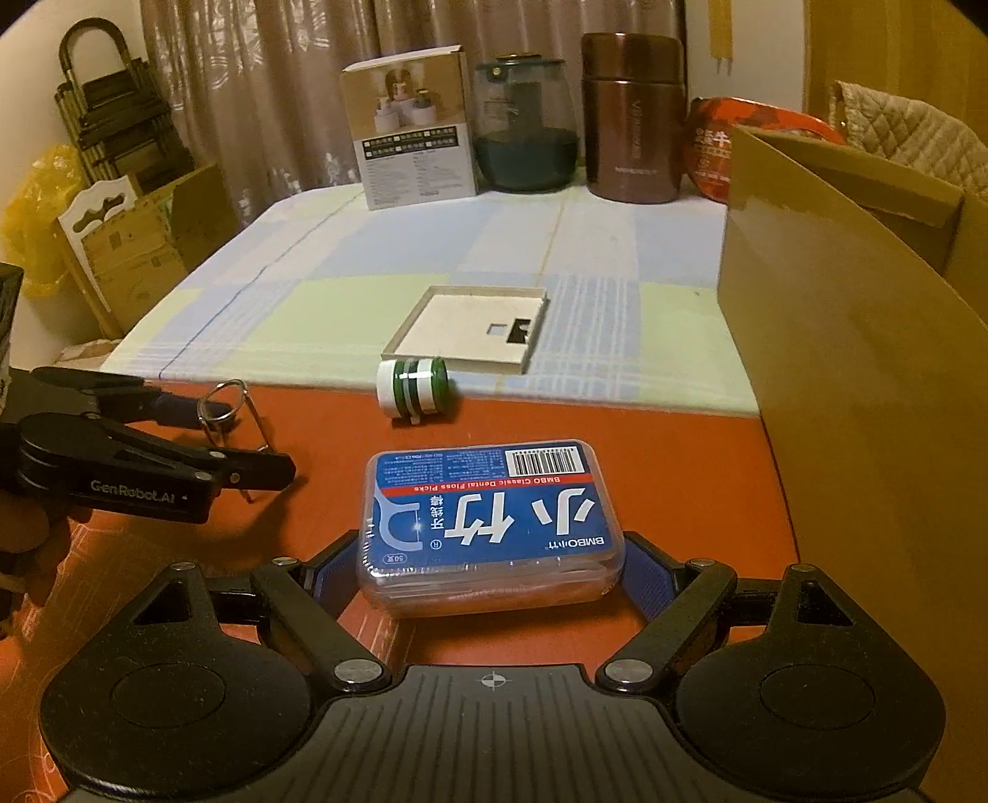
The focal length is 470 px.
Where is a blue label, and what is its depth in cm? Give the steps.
Pixel: (526, 500)
Edge pixels: (372, 513), (599, 496)
Span in pixels = sqrt((599 - 372)^2 + (513 - 496)^2) = 228 px
True span: about 6.6 cm
Depth = focal length * true span / span in pixels = 470 * 6.6 / 228 = 13.6 cm
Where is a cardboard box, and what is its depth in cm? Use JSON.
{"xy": [406, 101], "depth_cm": 40.0}
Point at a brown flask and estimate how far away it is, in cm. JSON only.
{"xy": [633, 73], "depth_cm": 34.1}
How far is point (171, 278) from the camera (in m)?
0.889
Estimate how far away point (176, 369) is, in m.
0.315
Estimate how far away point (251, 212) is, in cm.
146.5
